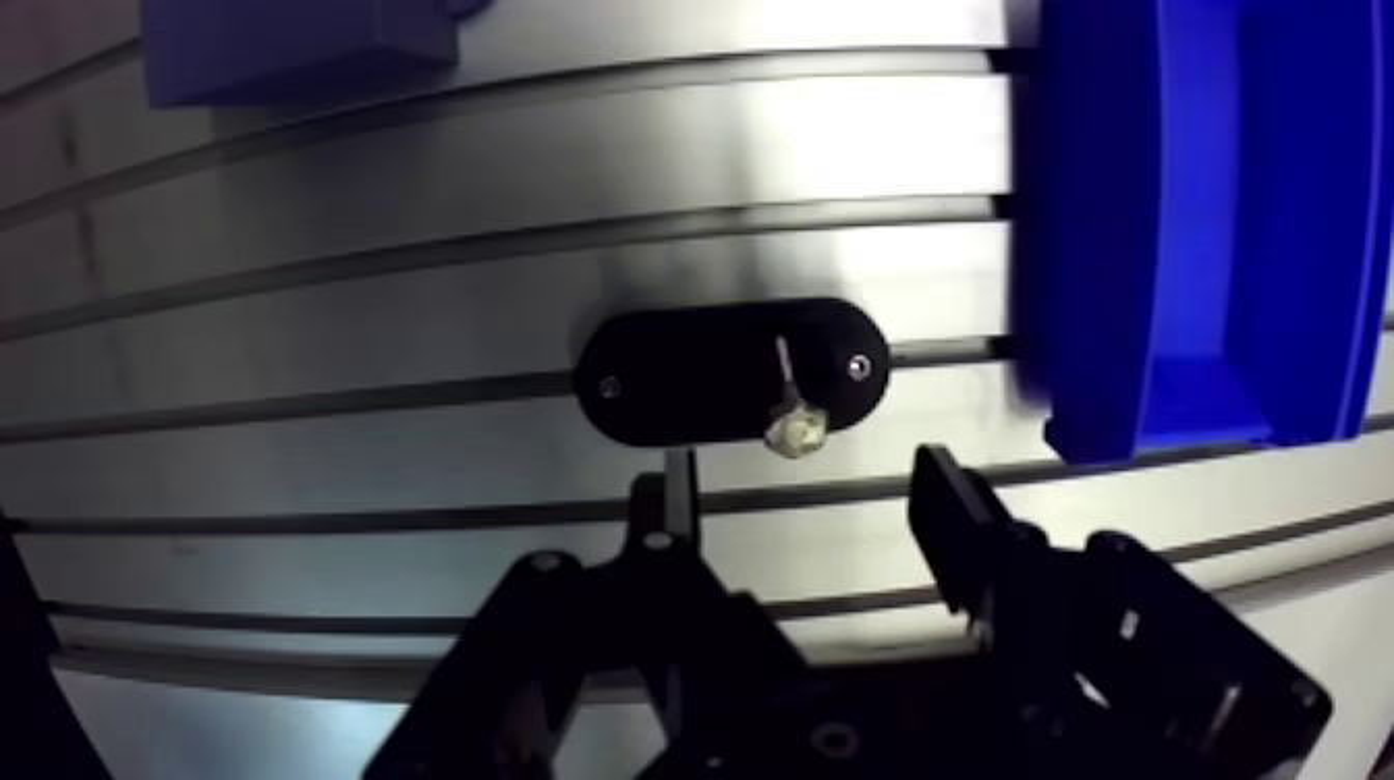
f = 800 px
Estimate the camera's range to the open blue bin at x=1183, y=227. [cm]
roughly 24.1 centimeters
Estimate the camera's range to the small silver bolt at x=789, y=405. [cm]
roughly 22.0 centimeters
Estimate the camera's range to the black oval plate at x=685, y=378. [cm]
roughly 25.7 centimeters
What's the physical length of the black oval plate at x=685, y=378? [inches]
roughly 4.1 inches
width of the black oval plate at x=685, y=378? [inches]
roughly 1.8 inches
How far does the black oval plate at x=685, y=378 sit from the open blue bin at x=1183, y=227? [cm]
roughly 19.2 centimeters
